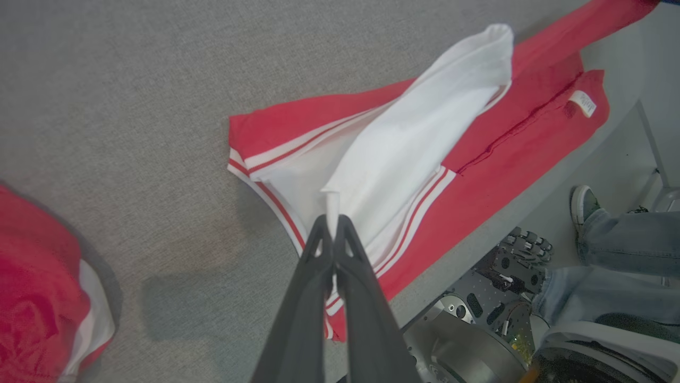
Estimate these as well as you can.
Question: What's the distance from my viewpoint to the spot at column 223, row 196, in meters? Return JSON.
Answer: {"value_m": 0.179}

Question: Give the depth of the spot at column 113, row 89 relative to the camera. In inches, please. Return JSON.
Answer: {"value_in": 6.3}

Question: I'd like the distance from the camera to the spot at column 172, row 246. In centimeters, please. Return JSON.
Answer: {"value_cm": 17.1}

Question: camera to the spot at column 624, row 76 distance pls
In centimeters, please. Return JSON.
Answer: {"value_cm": 34.6}

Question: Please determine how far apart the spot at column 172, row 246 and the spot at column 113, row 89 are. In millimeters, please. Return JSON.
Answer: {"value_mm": 107}

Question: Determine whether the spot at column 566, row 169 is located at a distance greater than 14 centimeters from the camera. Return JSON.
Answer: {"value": true}

